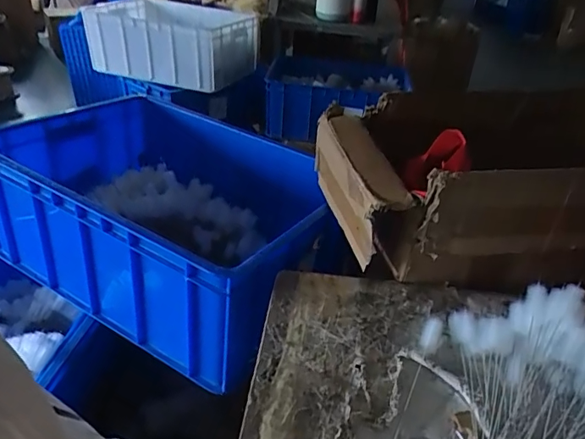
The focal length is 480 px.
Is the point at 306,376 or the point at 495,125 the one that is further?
the point at 495,125

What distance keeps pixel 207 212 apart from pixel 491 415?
0.704 metres

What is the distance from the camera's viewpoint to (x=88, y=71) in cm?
222.1

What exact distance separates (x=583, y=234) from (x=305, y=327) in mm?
379

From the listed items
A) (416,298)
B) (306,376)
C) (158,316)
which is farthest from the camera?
(158,316)

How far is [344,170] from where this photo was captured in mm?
662

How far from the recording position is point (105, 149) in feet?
3.810

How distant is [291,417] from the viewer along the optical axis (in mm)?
470

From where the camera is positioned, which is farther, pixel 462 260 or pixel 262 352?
pixel 462 260

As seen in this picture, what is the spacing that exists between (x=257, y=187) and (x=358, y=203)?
43.9 centimetres

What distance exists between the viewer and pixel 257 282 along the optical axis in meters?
0.678

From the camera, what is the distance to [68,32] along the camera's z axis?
2294 mm

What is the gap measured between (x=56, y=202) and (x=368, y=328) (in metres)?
0.522

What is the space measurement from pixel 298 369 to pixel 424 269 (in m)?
0.225

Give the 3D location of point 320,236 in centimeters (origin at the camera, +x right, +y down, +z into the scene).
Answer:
(4.5, 2.6, 75.9)

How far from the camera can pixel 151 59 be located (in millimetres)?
1942

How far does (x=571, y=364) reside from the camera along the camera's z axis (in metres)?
0.475

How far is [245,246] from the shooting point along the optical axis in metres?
1.036

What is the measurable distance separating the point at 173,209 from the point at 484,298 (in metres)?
0.607

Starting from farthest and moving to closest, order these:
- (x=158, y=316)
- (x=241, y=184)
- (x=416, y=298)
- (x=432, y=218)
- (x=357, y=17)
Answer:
(x=357, y=17) > (x=241, y=184) > (x=158, y=316) > (x=416, y=298) > (x=432, y=218)

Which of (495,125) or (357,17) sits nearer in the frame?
(495,125)

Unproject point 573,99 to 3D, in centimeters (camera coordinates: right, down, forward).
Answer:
(48.9, -20.8, 81.2)

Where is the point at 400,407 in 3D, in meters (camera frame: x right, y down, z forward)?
(0.111, 0.192, 0.487)
